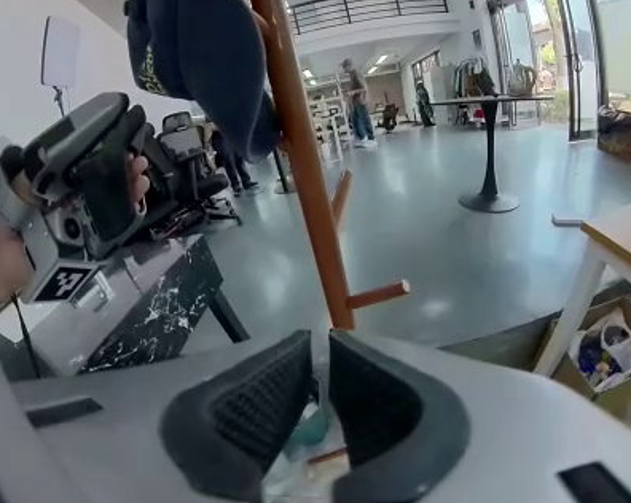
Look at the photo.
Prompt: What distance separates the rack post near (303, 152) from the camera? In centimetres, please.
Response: From the viewpoint of this photo, the rack post near (303, 152) is 22.6 centimetres away.

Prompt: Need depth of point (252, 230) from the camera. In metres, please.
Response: In camera coordinates, point (252, 230) has a depth of 2.144 metres.

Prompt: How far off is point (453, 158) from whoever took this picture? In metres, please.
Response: From the viewpoint of this photo, point (453, 158) is 2.707 metres away.

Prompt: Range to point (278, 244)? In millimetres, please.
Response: The distance between the lens and point (278, 244) is 1804 millimetres.

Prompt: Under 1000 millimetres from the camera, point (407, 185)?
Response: no

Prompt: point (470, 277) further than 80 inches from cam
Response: no

